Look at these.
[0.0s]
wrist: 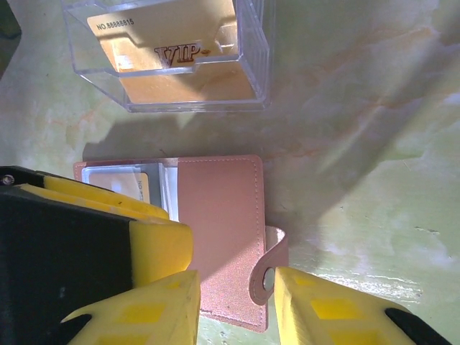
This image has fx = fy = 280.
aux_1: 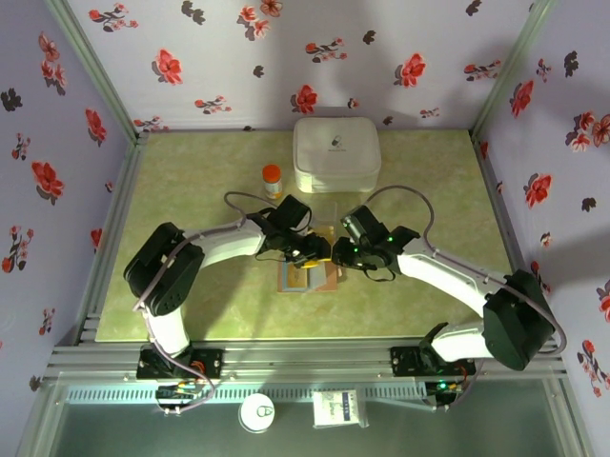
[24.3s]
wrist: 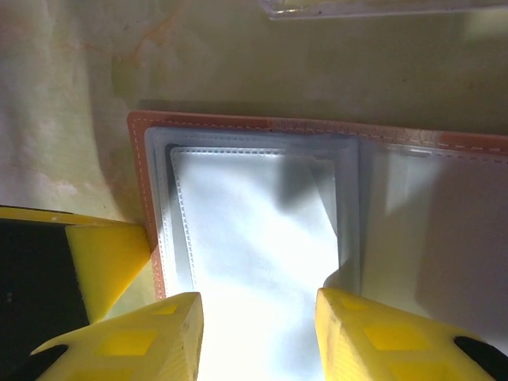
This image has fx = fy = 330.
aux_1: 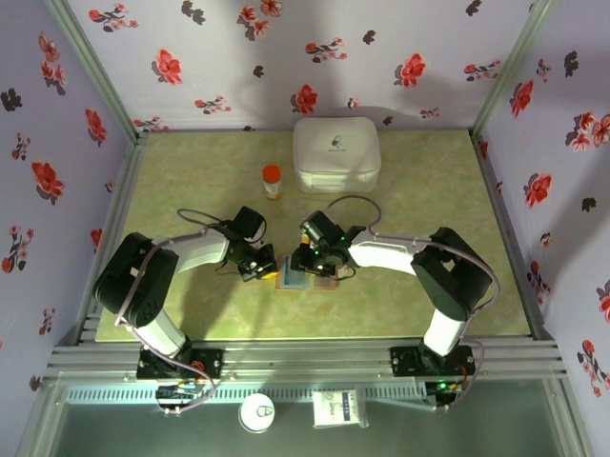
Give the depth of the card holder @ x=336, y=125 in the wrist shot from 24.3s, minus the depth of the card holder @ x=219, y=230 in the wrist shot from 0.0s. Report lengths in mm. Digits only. -79
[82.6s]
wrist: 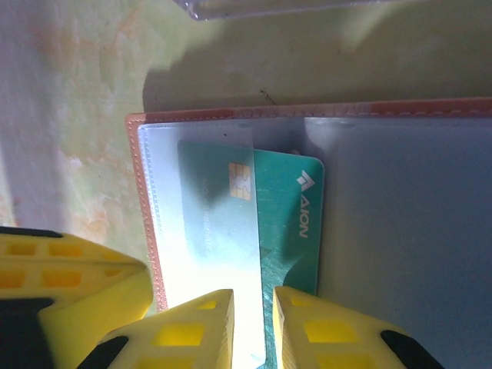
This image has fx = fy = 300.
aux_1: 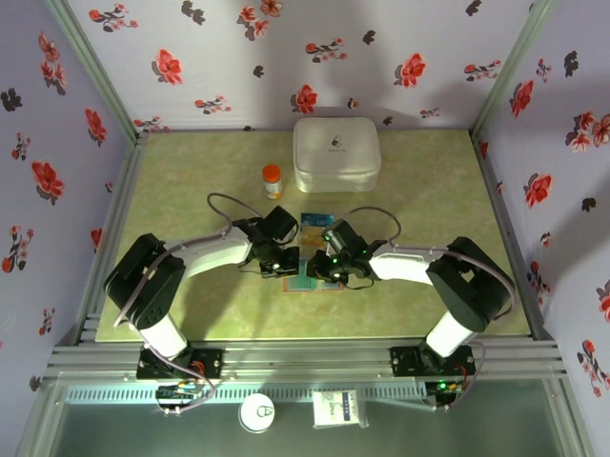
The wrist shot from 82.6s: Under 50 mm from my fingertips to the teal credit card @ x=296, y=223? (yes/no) Yes
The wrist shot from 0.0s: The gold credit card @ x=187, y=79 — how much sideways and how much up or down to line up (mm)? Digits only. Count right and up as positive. (-27, +54)
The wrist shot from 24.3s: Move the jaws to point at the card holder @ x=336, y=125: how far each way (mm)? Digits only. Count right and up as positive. (+20, +47)
